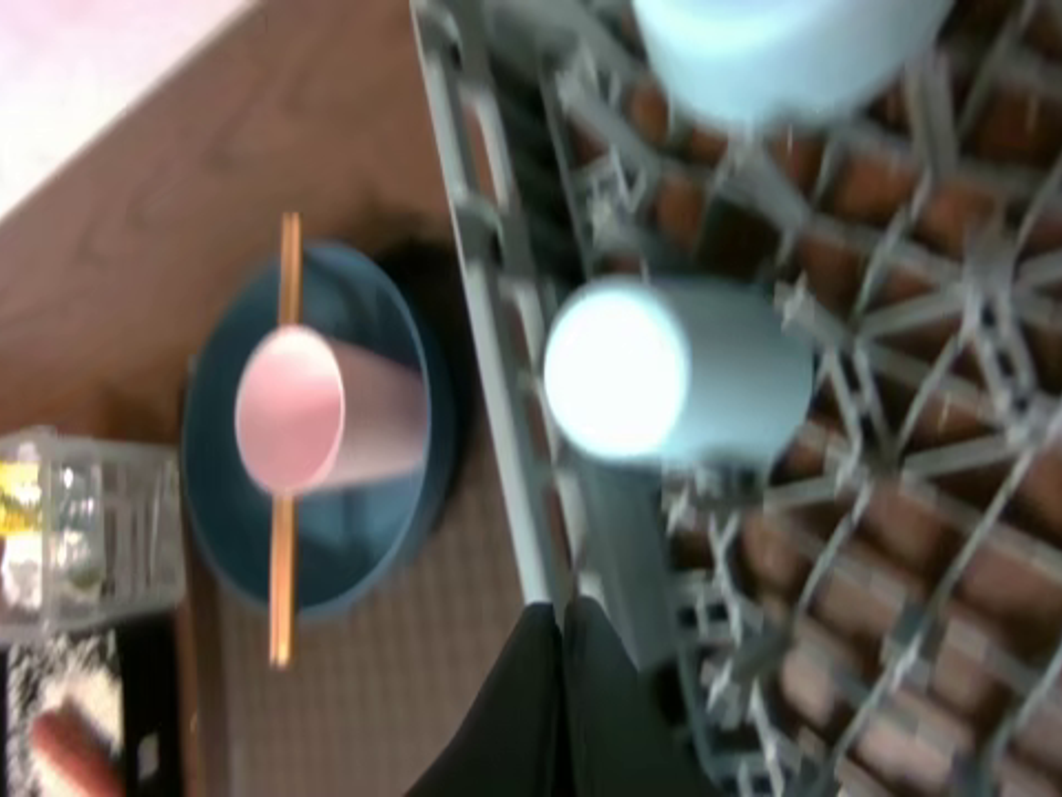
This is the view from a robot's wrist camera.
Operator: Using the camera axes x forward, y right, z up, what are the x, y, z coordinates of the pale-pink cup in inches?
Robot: (13.1, -3.9, -0.2)
